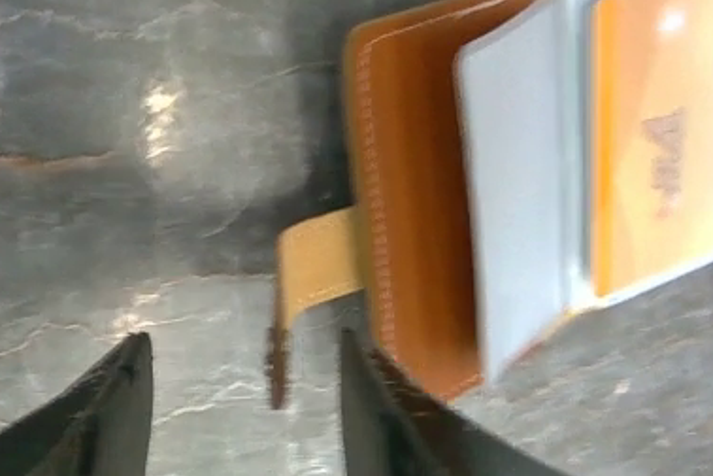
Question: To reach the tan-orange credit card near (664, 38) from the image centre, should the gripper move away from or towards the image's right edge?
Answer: Towards

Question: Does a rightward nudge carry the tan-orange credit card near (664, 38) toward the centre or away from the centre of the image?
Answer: Away from the centre

